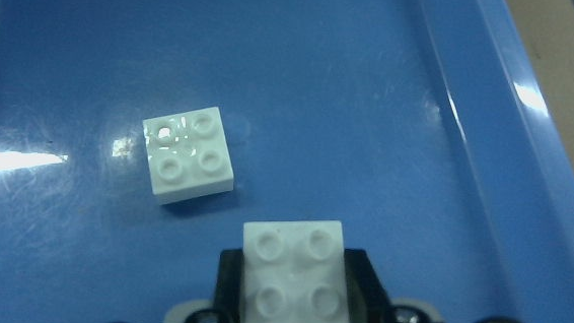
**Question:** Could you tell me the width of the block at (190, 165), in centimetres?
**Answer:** 3.2

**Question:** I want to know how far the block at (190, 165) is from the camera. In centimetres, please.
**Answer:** 18.7

